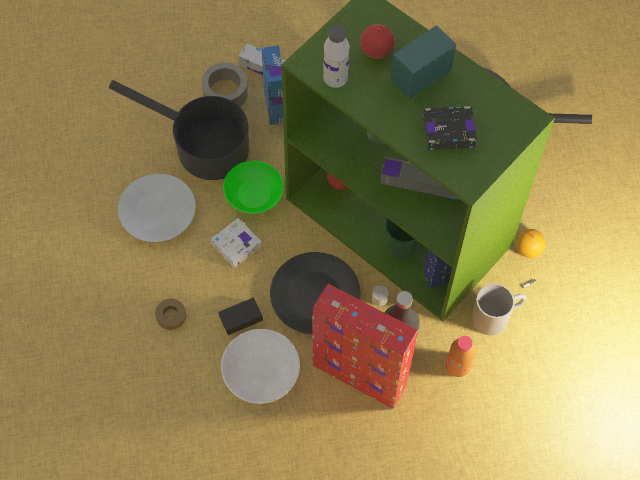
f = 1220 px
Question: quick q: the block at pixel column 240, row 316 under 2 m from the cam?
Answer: no

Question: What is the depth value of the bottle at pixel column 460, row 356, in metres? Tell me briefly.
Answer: Around 2.50 m.

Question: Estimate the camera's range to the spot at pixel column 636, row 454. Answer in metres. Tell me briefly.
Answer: The depth is 2.51 m.

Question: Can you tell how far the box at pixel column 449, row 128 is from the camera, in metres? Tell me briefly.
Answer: 2.21 m.

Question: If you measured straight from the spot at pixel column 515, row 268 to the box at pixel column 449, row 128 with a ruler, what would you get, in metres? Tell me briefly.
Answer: Close to 0.59 m.

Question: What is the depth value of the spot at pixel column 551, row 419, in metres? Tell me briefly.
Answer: Roughly 2.55 m.

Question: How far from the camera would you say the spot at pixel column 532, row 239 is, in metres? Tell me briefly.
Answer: About 2.67 m.

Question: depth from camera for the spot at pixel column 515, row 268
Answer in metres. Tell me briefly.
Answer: 2.70 m, roughly.

